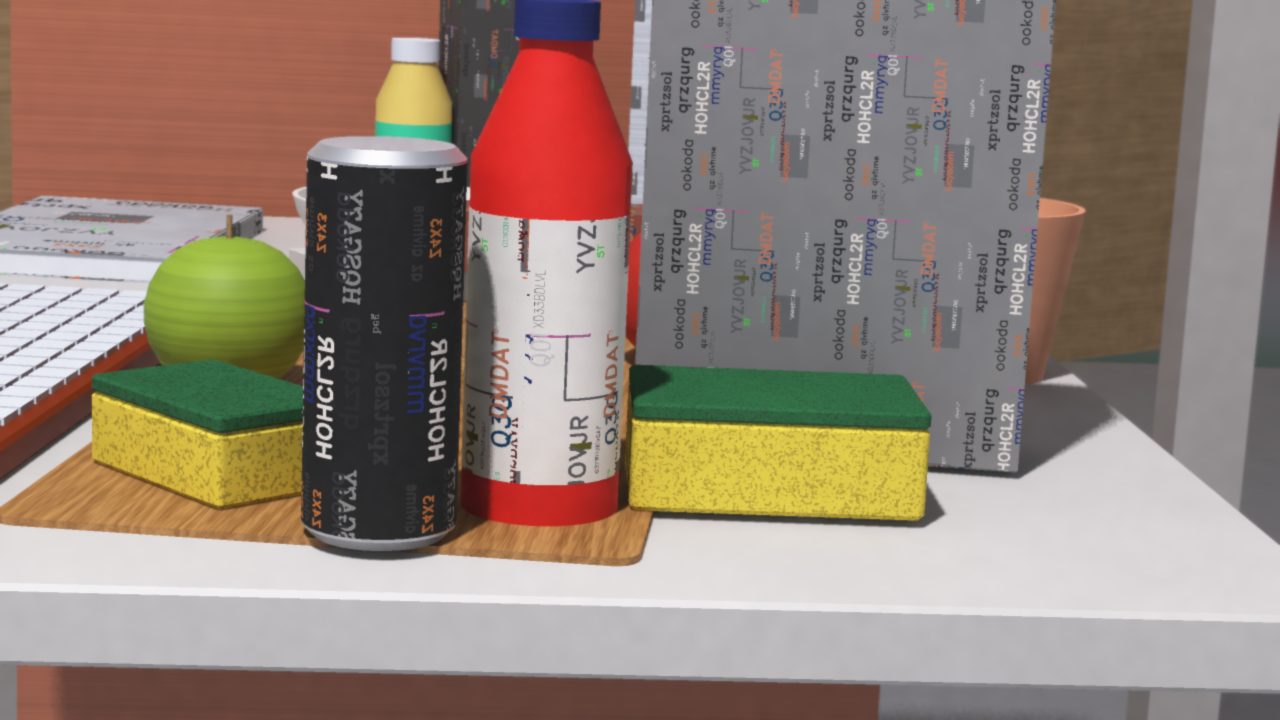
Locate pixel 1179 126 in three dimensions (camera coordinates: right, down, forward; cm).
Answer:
(140.5, -60.8, 588.1)

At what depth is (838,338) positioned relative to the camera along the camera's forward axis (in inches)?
35.45

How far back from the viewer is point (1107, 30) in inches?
222.03

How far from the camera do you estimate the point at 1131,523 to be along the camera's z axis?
0.845 m

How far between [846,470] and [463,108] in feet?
2.177

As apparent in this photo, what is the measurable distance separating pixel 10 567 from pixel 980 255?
0.388 meters

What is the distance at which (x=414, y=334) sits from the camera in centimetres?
73.9

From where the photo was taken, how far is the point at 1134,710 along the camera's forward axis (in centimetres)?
237.7

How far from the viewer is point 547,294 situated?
777 mm

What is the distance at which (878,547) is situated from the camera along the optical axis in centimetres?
79.8

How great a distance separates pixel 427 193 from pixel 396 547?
12.0cm

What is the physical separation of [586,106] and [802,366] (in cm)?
17.7

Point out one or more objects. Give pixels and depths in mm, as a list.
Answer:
- sponge (775, 443): 815 mm
- bottle (547, 283): 777 mm

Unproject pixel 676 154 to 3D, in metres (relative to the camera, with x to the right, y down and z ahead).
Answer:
(0.014, -0.081, 0.894)

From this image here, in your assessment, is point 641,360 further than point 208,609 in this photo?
Yes

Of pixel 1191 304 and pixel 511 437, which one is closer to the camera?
pixel 511 437

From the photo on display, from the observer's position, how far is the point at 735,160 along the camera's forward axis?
89.2 cm
